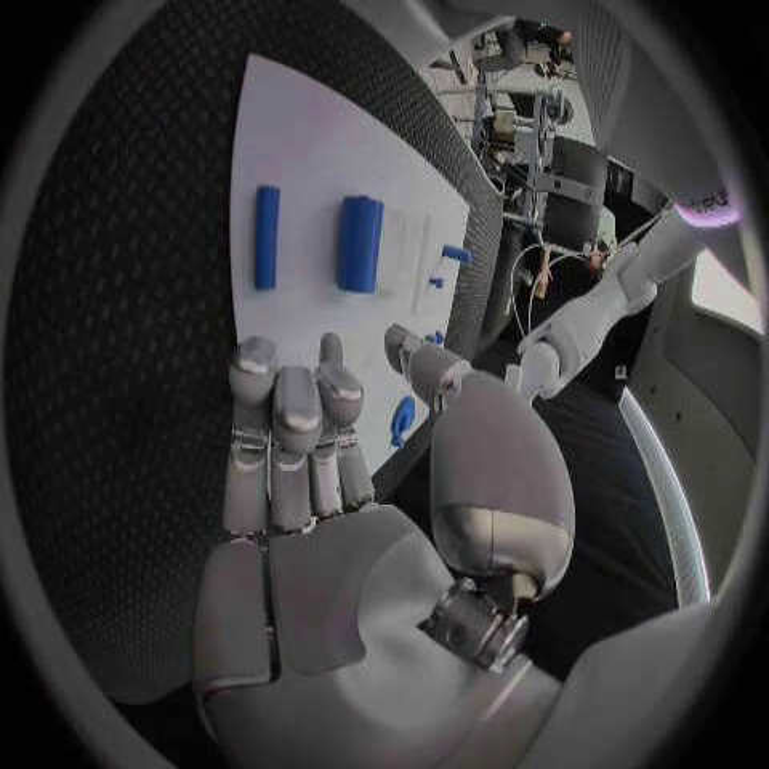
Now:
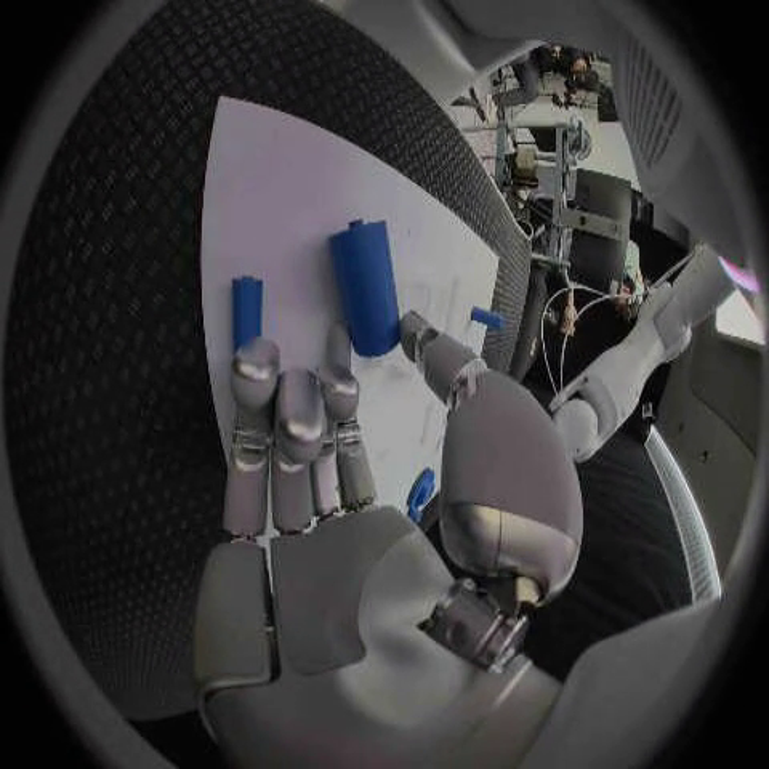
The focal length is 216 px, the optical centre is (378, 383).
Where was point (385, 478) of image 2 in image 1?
[373, 394]
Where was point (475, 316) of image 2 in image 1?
[446, 252]
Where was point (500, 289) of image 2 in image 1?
[472, 237]
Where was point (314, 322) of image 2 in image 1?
[319, 238]
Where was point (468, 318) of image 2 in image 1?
[440, 252]
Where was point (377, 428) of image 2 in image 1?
[366, 341]
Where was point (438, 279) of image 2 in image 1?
[415, 217]
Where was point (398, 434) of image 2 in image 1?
[383, 352]
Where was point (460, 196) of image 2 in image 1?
[435, 150]
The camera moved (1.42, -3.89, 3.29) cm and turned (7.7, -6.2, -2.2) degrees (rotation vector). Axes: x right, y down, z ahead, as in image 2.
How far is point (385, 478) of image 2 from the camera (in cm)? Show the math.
In image 1: (373, 394)
Lens distortion: too large to triangulate
Depth ≈ 23.9 cm
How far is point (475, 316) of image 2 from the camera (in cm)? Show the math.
In image 1: (446, 252)
Lens distortion: too large to triangulate
Depth ≈ 26.6 cm
